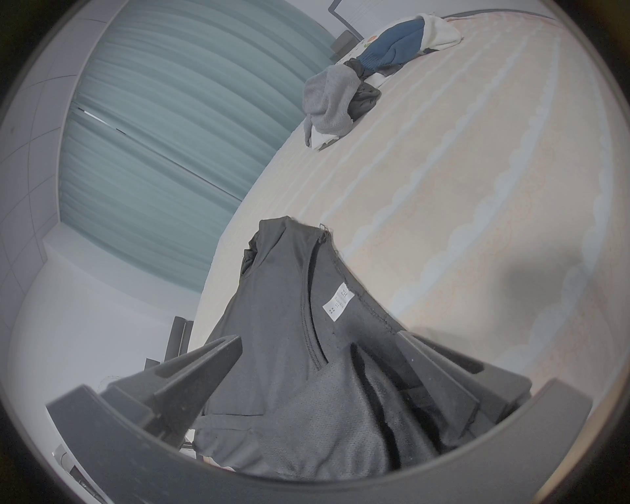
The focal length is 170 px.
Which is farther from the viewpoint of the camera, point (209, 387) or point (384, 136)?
point (384, 136)

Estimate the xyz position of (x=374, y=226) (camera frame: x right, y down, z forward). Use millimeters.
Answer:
(59, -25, 161)

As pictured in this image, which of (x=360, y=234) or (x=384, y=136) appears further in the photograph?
(x=384, y=136)

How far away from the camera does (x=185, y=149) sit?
1115mm

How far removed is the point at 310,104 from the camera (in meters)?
0.32

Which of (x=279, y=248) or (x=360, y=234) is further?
(x=279, y=248)

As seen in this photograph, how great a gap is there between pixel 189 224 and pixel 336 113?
6.242 ft

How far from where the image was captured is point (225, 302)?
0.44m

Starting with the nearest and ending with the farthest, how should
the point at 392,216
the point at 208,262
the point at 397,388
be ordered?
the point at 397,388 → the point at 392,216 → the point at 208,262

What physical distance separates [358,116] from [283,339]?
42.8cm

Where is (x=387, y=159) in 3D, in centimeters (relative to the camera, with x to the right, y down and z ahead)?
(9.0, -11.4, 18.5)

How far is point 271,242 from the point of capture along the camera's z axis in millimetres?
324

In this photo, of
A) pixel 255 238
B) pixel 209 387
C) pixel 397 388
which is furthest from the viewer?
pixel 255 238

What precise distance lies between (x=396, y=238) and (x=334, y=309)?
0.275ft

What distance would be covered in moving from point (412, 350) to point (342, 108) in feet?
1.25

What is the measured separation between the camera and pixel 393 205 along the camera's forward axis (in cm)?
15.2

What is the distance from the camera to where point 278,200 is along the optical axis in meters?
0.45

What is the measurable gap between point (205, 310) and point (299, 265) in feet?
2.29

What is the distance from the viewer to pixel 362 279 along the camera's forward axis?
0.480 feet

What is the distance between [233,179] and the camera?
1.40 meters

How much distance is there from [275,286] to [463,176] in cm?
25.6

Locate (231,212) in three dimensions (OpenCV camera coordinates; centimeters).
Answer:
(-83.6, -40.1, 158.8)

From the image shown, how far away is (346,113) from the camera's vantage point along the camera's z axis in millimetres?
268
